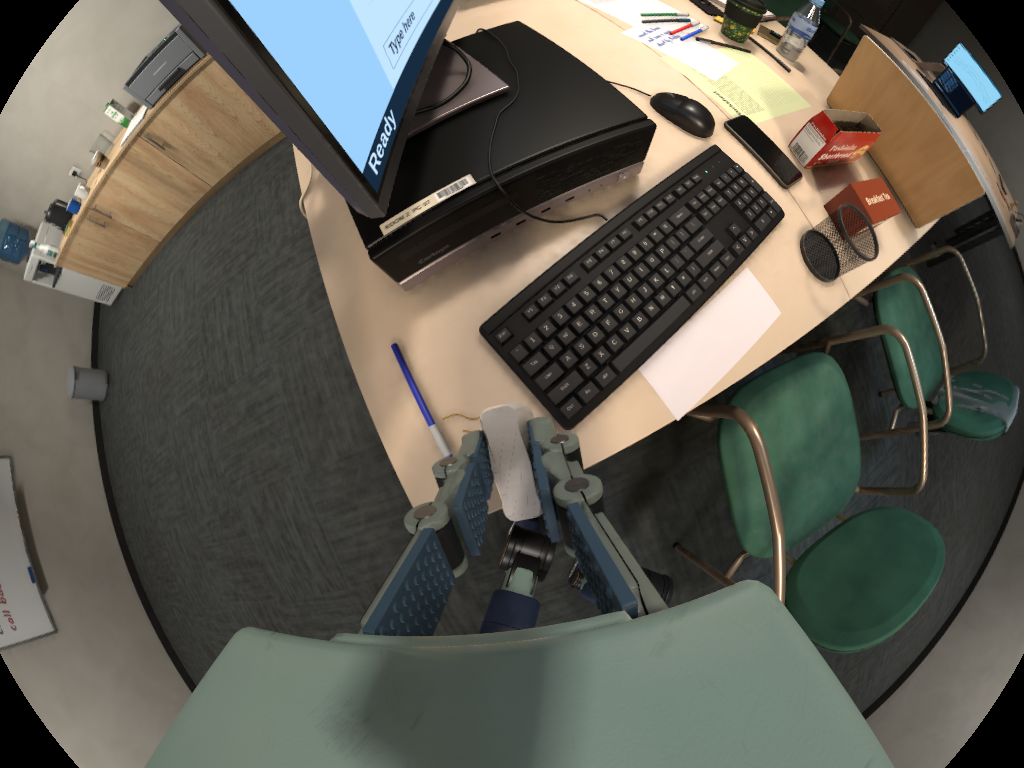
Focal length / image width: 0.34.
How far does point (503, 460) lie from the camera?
166 millimetres

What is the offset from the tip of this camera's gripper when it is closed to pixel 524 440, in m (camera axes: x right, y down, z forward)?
(0.007, -0.010, 0.001)

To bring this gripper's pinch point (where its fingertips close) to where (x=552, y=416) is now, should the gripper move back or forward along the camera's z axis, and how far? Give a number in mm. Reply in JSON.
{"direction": "forward", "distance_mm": 188}

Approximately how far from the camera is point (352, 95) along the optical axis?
132 mm

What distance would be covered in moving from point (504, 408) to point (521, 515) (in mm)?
56

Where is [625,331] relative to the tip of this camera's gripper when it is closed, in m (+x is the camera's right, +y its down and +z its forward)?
(0.118, -0.092, 0.178)

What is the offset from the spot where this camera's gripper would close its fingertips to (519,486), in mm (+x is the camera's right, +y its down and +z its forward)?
(4, 13, 1)

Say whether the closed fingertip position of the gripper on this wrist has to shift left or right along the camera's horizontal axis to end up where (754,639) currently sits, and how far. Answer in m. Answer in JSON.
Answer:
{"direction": "right", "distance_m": 0.029}

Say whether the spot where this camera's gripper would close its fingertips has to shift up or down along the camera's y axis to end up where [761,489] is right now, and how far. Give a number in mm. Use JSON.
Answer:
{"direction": "down", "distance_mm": 186}

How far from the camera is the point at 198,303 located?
4.256ft

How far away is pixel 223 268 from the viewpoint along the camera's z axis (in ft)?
4.246

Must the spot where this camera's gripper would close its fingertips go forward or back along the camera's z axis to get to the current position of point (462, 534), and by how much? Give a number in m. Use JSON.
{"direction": "back", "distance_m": 0.041}

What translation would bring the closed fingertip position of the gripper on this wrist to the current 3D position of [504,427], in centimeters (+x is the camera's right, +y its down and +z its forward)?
(-0.3, -1.7, -0.2)

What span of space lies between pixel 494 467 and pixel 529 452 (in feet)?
0.061

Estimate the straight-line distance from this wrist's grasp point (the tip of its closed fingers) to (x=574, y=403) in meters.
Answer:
0.188

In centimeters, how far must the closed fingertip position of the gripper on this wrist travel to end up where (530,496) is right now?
2.1

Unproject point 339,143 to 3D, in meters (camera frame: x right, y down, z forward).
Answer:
(-0.090, -0.126, 0.137)

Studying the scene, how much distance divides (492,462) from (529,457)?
0.060 ft

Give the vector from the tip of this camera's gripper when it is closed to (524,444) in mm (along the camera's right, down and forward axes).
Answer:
(7, -9, -1)

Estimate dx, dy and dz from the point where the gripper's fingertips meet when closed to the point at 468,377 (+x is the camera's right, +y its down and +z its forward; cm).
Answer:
(-4.6, -4.5, 21.0)
